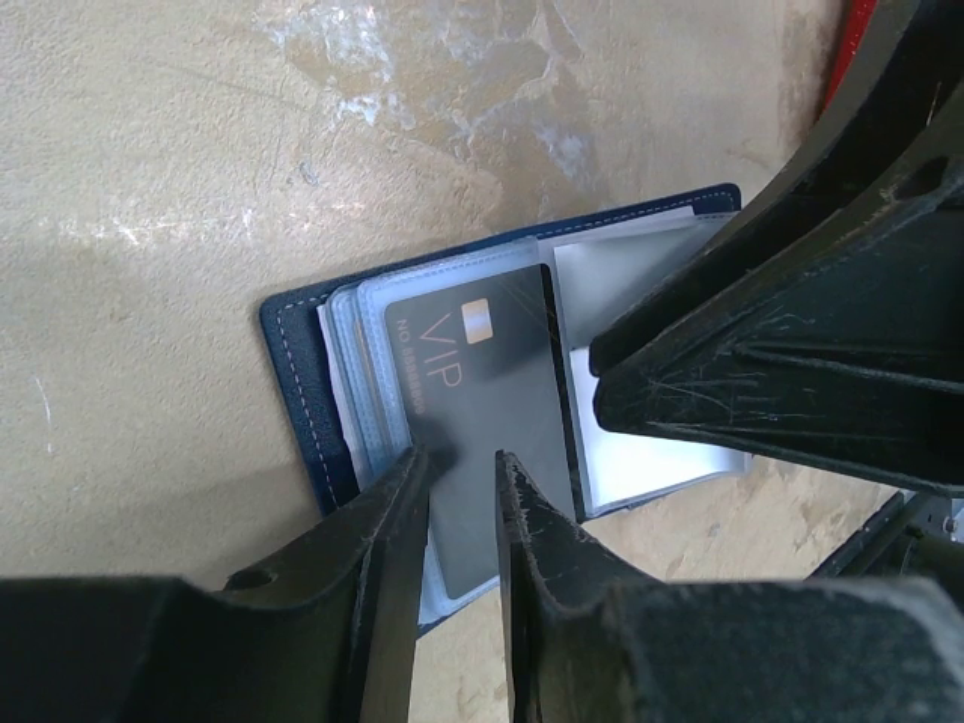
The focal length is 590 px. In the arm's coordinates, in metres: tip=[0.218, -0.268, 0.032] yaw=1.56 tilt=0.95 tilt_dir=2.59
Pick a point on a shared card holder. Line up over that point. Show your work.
Shared card holder: at (449, 338)
Spot straight below the gripper: (439, 456)
Gap right in the picture ≈ 0.002 m
Gap up in the picture ≈ 0.031 m
Picture right, in the arm's axes = (cos(yaw), sin(yaw)) = (cos(1.56), sin(1.56)) = (0.011, 1.000)
Picture up, in the arm's axes = (-sin(yaw), cos(yaw)) = (-1.000, 0.011)
Move = gap right × picture right + gap up × picture up = 0.002 × (0.011, 1.000) + 0.031 × (-1.000, 0.011) = (-0.031, 0.002) m
Target = tip + move = (0.218, -0.268) + (-0.031, 0.002) = (0.187, -0.266) m
Distance to move = √((-0.031)² + 0.002²) = 0.031 m
Lined up before moving (within 0.02 m)? 0.031 ≥ 0.02, so no
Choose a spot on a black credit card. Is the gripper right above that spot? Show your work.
Black credit card: at (476, 350)
Spot straight below the gripper: (439, 456)
Gap right in the picture ≈ 0.011 m
Gap up in the picture ≈ 0.028 m
Picture right, in the arm's axes = (cos(yaw), sin(yaw)) = (cos(1.56), sin(1.56)) = (0.011, 1.000)
Picture up, in the arm's axes = (-sin(yaw), cos(yaw)) = (-1.000, 0.011)
Move = gap right × picture right + gap up × picture up = 0.011 × (0.011, 1.000) + 0.028 × (-1.000, 0.011) = (-0.028, 0.011) m
Target = tip + move = (0.218, -0.268) + (-0.028, 0.011) = (0.190, -0.257) m
Distance to move = √((-0.028)² + 0.011²) = 0.030 m
Lined up (within 0.02 m)? 0.030 ≥ 0.02, so no
